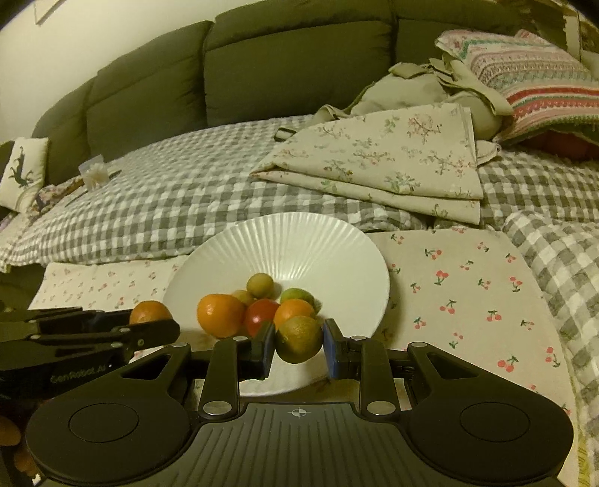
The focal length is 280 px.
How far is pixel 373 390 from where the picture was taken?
0.213ft

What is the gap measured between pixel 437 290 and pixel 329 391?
5.33 inches

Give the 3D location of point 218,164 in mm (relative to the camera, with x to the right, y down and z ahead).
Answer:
(-142, -162, 445)

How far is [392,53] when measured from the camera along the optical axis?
1.894ft

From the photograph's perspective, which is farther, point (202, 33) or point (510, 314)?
point (202, 33)

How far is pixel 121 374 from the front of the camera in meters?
0.063

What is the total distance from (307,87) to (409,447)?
2.566 ft

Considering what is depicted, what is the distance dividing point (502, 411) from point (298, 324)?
0.324 ft

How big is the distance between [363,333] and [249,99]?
74.3 cm

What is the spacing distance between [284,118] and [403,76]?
0.336 meters

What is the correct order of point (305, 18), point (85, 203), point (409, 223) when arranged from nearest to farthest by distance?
point (409, 223), point (85, 203), point (305, 18)

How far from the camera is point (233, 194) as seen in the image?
1.202ft

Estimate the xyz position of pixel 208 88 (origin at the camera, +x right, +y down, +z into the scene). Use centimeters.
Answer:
(-28.9, -53.7, 72.6)

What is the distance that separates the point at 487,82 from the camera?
1.086 feet

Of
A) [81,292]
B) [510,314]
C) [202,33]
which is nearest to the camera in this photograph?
[510,314]

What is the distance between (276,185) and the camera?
36.1 cm

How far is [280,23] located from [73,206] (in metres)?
0.736

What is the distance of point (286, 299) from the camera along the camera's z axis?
243 millimetres

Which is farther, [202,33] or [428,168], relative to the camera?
[202,33]

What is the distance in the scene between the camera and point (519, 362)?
158mm

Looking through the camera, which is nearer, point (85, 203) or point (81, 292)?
point (81, 292)

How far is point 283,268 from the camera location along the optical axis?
0.301 m

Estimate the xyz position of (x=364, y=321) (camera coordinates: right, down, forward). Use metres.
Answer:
(0.048, 0.047, 0.206)
